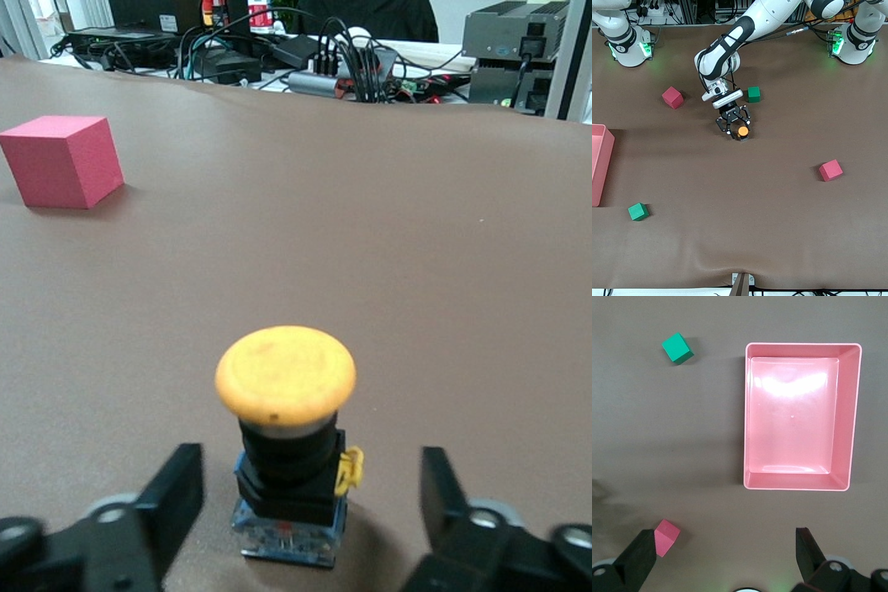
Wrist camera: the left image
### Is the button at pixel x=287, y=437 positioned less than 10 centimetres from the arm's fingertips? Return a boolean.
True

